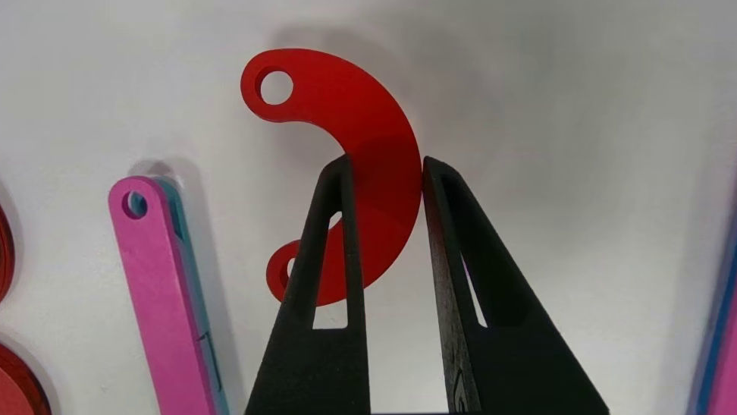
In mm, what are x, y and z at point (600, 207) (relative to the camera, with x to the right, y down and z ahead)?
(70, 0, 150)

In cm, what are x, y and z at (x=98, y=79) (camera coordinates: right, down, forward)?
(-9.2, -4.4, 16.2)

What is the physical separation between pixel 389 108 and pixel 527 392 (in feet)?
0.253

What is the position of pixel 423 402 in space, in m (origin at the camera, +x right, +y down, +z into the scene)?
(0.019, 0.068, 0.174)

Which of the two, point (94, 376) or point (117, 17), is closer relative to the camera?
point (117, 17)

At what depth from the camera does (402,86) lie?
0.149 metres

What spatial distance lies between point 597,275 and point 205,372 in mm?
136

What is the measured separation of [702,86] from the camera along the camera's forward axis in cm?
13.8

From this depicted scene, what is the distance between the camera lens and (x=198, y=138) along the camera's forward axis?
162mm

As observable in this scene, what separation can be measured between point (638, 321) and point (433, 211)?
0.090 meters

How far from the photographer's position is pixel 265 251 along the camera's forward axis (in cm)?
16.8

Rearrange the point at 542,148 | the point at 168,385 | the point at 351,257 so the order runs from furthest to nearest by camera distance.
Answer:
the point at 168,385
the point at 542,148
the point at 351,257

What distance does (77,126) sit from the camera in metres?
0.167

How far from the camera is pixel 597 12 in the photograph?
13.7 centimetres

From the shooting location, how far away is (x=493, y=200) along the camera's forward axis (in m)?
0.153

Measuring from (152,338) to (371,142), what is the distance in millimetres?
107

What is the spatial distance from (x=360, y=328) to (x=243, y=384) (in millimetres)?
121

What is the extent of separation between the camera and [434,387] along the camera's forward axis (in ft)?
0.564

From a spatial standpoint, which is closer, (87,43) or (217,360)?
(87,43)

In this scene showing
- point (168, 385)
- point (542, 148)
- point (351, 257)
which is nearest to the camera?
point (351, 257)

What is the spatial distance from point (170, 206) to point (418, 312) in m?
0.091

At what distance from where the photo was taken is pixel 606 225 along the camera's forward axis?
15.1 centimetres
